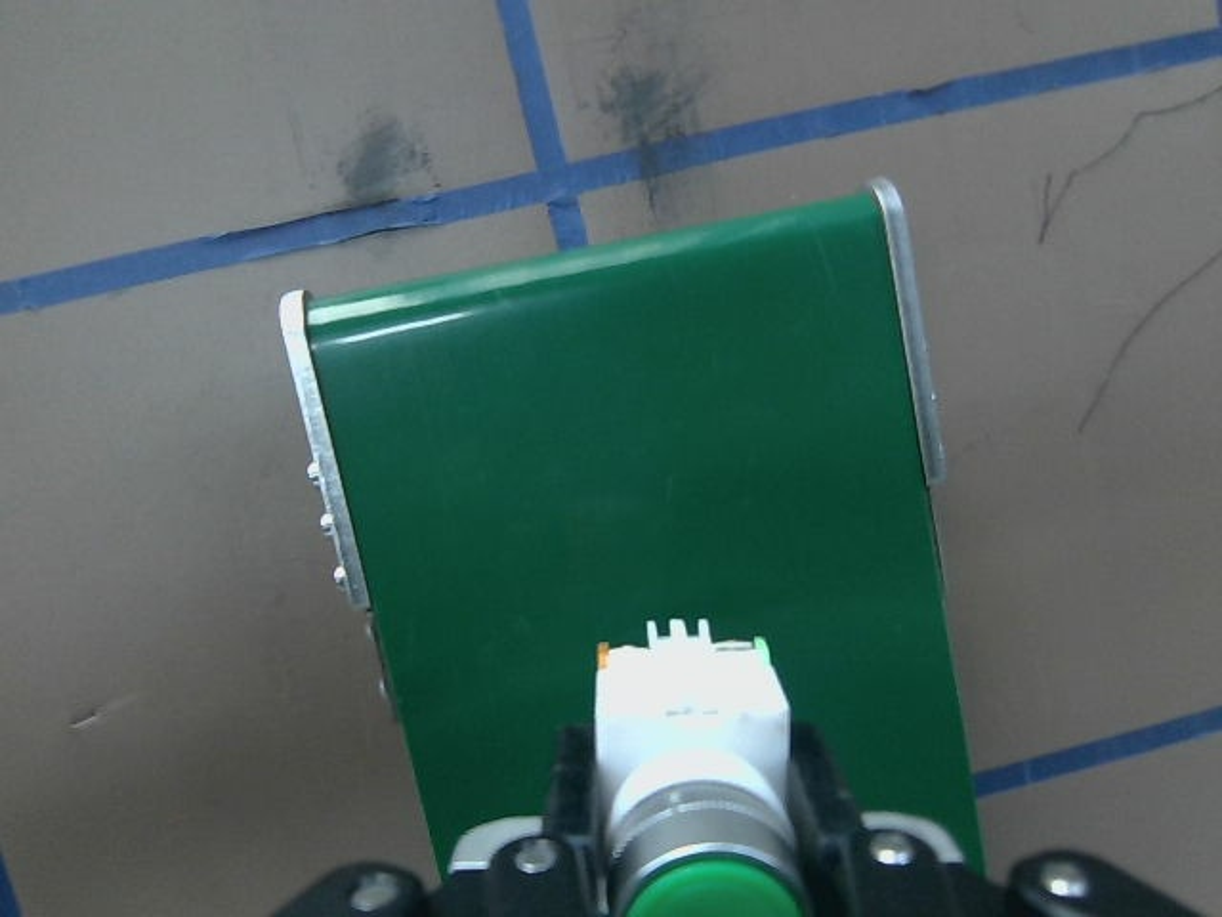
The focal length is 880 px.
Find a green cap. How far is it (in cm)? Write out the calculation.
Pixel: (716, 891)
Edges: (644, 887), (783, 887)
Apparent size = 783 - 644 = 139 px
True size ~ 1.7 cm
Distance from the camera = focal length * true size / apparent size = 880 * 1.7 / 139 = 10.8 cm
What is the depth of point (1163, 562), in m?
0.310
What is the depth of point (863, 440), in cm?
22.4
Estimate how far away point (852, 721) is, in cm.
23.2
